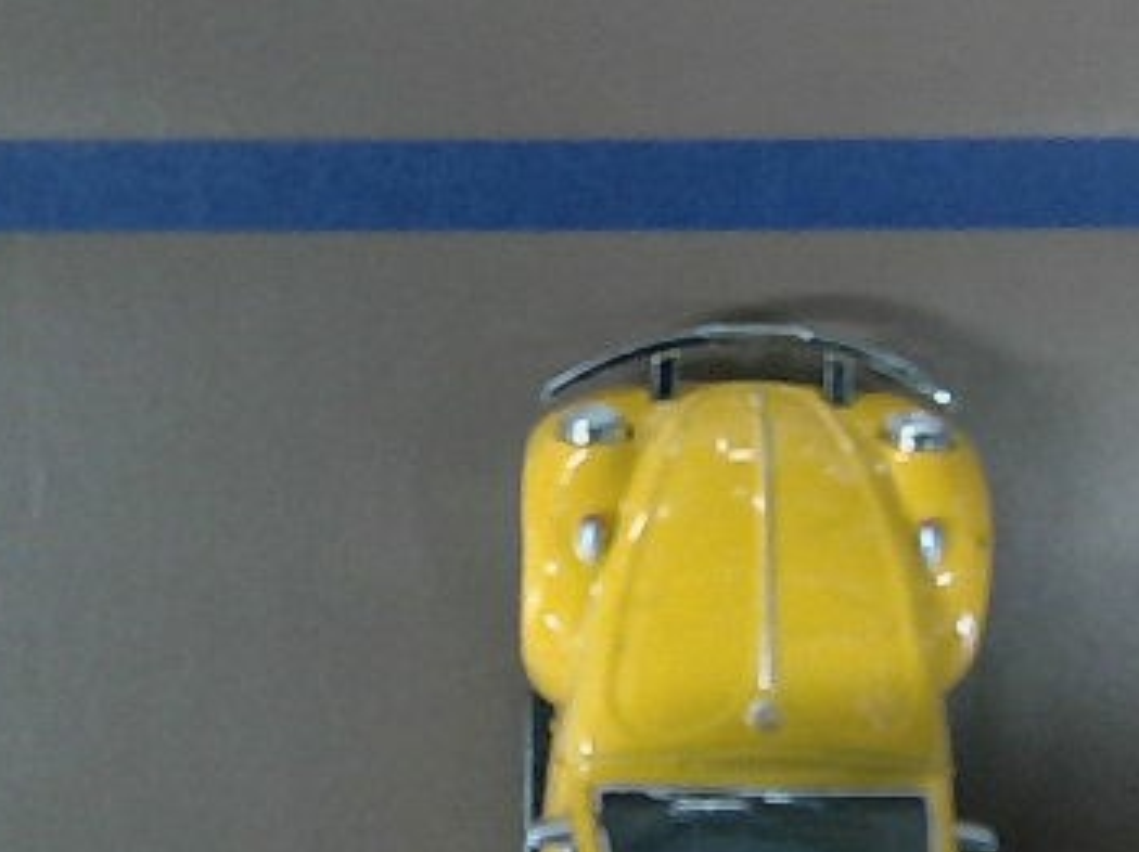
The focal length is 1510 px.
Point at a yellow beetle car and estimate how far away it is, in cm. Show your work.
Pixel: (756, 521)
Edges: (535, 785), (951, 785)
Size in the image = 951 - 535 = 416 px
Actual size ≈ 3.9 cm
Distance from the camera = focal length * actual size / size in the image = 1510 * 3.9 / 416 = 14.2 cm
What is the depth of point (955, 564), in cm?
14.7
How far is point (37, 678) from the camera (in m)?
0.175
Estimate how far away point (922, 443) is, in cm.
14.9
